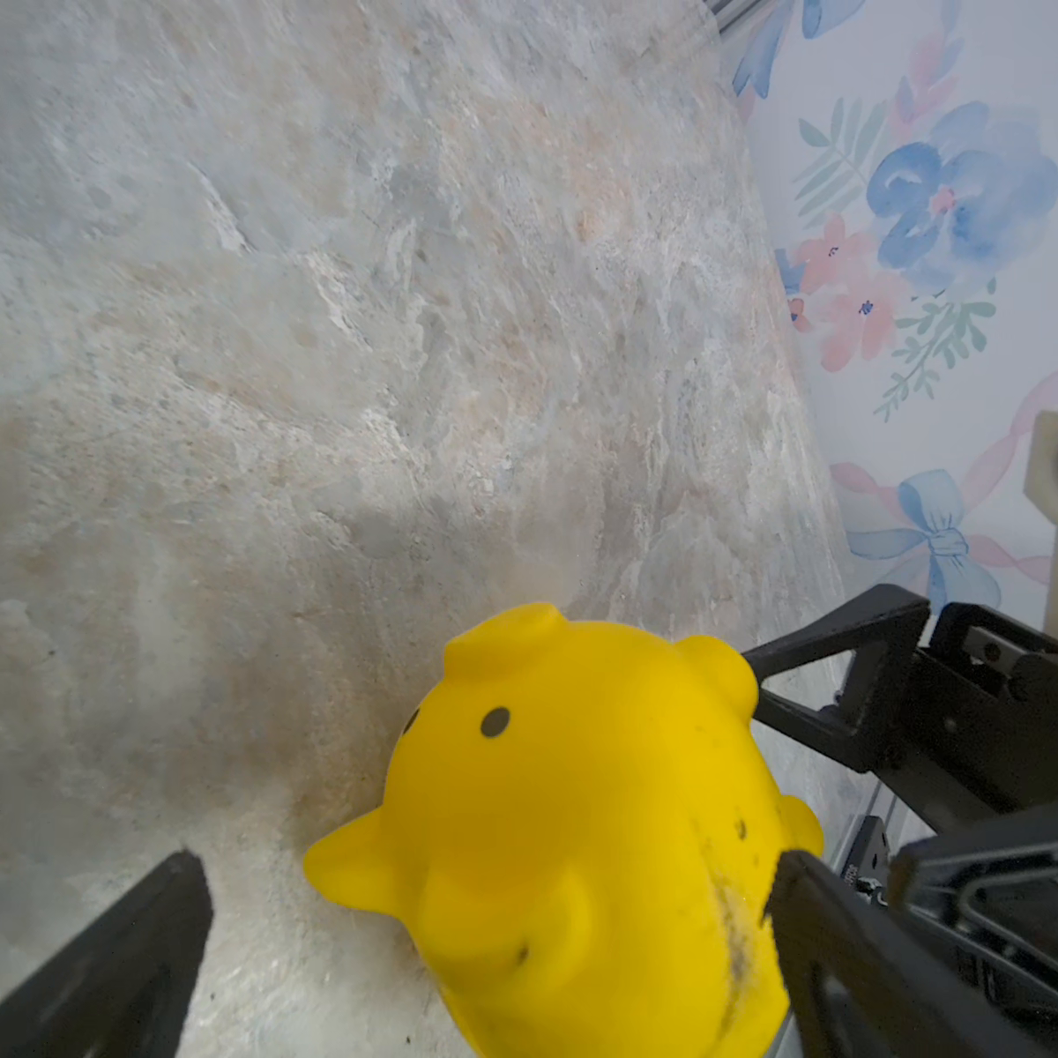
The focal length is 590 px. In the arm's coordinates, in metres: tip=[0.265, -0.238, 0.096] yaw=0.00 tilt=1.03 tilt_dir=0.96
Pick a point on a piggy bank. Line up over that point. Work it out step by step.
Piggy bank: pixel (579, 831)
Going straight down, the gripper lands at: (269, 826)
Gap right in the image ~ 0.025 m
Gap up in the image ~ 0.003 m
Image right, in the arm's axes = (cos(yaw), sin(yaw)) = (cos(0.00), sin(0.00)) = (1.000, 0.000)
Image up, in the arm's axes = (-sin(yaw), cos(yaw)) = (0.000, 1.000)
Move = gap right * image right + gap up * image up = 0.025 * (1.000, 0.000) + 0.003 * (0.000, 1.000) = (0.025, 0.003) m
New position = tip + move = (0.265, -0.238) + (0.025, 0.003) = (0.290, -0.235) m
Length of the move = sqrt(0.025**2 + 0.003**2) = 0.025 m
Lined up before moving (within 0.02 m)? 0.025 >= 0.02, so no
